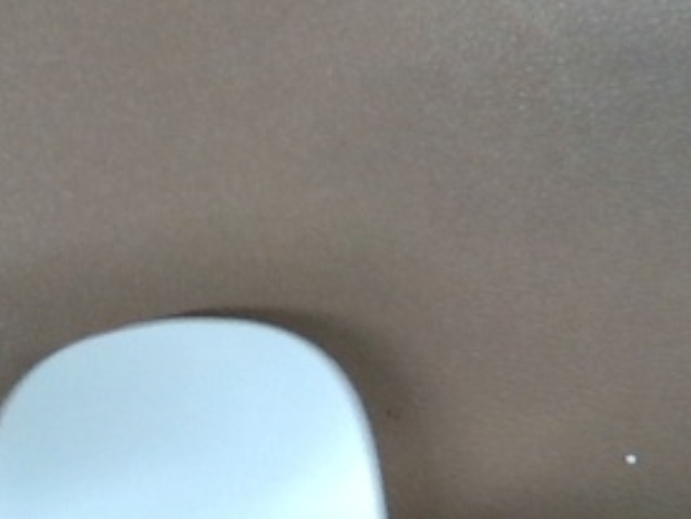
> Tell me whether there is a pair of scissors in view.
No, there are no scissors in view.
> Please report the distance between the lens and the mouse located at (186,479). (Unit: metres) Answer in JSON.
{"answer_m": 0.137}
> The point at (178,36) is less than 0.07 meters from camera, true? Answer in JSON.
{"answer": false}
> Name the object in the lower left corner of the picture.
It looks like a smooth white computer mouse with a rounded end.
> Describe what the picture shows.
A smooth white rounded object that looks like a computer mouse is partly visible at the lower left on a plain brownish surface, with a tiny white speck near the lower right.
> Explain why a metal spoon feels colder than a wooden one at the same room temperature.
Metal conducts heat away from your hand faster than wood does, so it feels colder.
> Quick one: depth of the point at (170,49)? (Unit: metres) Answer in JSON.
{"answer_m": 0.142}
